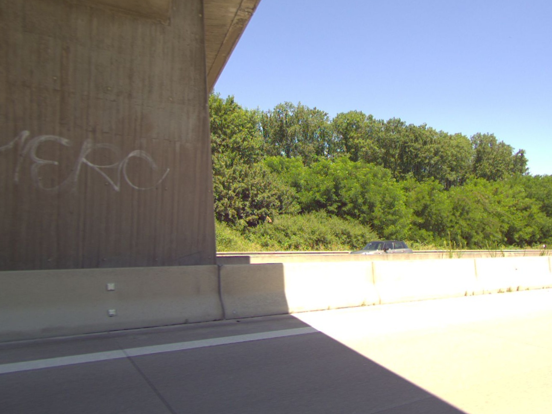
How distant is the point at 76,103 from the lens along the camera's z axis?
260 inches

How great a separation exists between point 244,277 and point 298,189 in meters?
39.7

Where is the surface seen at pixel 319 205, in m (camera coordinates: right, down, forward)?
(4.16, -0.15, 40.55)

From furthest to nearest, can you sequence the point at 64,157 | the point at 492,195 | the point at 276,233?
the point at 492,195
the point at 276,233
the point at 64,157

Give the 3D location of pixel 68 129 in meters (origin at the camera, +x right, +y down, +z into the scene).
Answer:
(-3.26, -1.17, 6.55)

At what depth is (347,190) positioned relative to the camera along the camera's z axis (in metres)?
45.6

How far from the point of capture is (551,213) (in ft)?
193

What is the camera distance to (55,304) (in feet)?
18.4

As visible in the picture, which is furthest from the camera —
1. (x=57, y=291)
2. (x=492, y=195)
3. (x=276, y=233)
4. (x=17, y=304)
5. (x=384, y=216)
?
(x=492, y=195)

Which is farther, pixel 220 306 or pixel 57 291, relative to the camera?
pixel 220 306

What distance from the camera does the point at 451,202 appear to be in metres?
48.6

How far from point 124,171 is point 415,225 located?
43.1 metres

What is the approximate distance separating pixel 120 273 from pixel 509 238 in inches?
2562

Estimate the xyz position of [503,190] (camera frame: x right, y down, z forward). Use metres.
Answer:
(30.18, -2.02, 57.10)

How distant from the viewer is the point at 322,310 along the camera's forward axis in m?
7.38

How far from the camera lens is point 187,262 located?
303 inches

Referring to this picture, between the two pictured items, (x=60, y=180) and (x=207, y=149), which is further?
(x=207, y=149)

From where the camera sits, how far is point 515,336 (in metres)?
5.92

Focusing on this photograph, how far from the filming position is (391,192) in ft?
137

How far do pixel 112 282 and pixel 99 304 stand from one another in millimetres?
343

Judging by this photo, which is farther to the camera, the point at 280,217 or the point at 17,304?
the point at 280,217

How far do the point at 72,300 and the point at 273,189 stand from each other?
31895mm

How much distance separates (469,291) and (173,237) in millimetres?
7149
